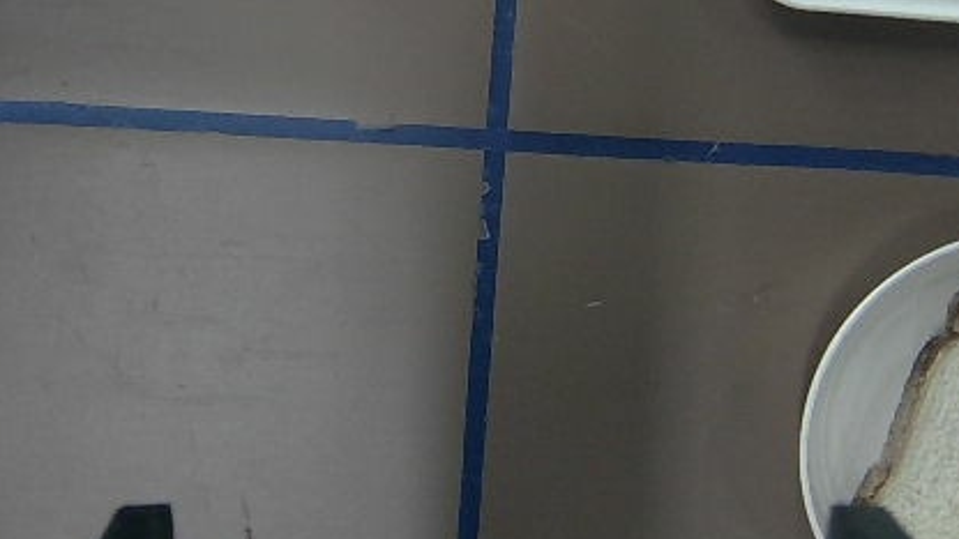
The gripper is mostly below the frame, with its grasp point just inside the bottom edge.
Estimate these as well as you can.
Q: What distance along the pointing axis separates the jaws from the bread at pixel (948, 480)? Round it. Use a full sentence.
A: In the pointing direction, the distance still to close between the jaws and the bread at pixel (948, 480) is 0.31 m.
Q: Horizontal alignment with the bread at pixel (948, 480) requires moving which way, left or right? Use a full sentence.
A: In this image, the bread at pixel (948, 480) sits on the gripper's right.
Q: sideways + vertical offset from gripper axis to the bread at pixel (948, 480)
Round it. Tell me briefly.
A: Go 0.23 m right and 0.13 m down.
